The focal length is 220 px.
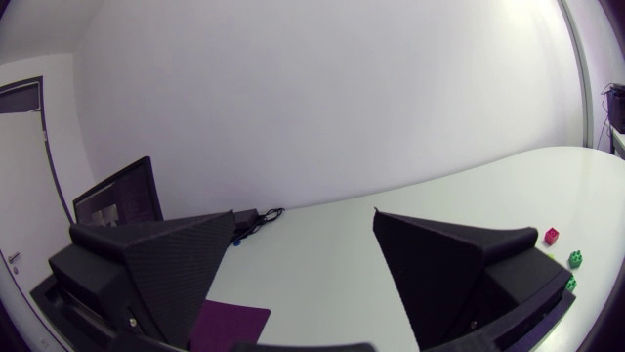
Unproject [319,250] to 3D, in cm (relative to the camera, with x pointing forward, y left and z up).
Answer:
(60.3, -5.1, -26.5)

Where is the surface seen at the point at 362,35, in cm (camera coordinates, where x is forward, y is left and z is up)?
(68.7, -21.7, 44.0)

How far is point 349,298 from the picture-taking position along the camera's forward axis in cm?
39.7

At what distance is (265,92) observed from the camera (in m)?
0.82

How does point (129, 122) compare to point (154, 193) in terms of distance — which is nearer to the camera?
point (154, 193)

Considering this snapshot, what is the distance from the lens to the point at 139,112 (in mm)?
963

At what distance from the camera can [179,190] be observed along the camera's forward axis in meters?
1.05

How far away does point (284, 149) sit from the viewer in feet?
2.86

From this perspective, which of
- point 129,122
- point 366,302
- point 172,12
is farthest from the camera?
point 129,122

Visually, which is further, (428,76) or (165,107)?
(165,107)

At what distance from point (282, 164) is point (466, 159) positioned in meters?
0.76

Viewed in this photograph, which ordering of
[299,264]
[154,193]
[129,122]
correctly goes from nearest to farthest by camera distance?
[154,193] → [299,264] → [129,122]

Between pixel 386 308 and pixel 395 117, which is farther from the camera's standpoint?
pixel 395 117

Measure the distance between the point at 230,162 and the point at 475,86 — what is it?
107.1 centimetres

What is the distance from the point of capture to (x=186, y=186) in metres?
1.03

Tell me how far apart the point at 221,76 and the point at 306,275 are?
78.7 cm

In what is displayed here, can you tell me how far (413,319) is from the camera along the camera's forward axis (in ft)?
0.21

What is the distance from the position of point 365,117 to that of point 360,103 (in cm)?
5.6

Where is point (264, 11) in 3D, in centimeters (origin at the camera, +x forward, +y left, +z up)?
(71.6, 14.7, 57.2)

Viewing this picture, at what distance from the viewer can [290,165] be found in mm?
891

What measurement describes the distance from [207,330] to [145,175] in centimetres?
42.6

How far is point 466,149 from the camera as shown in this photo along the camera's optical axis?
2.328ft

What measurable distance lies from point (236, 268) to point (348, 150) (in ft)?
1.88
